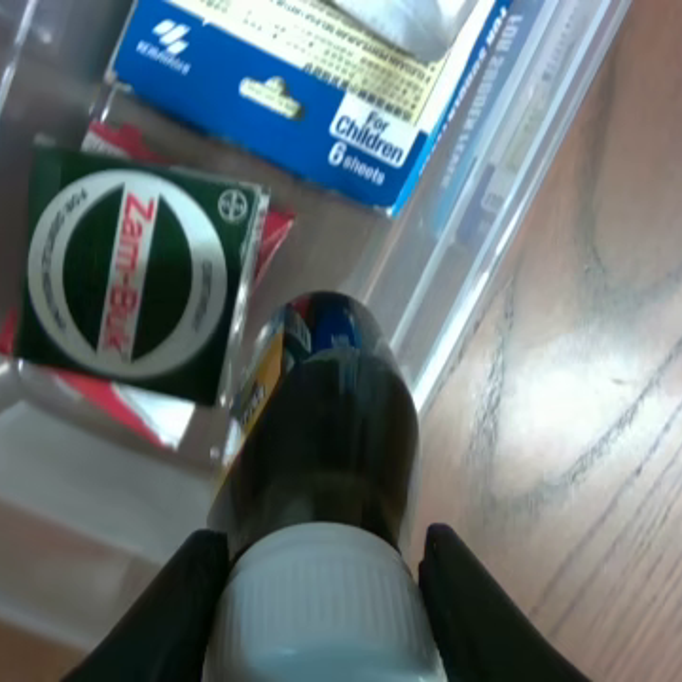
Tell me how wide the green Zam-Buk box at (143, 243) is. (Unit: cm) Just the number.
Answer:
5.9
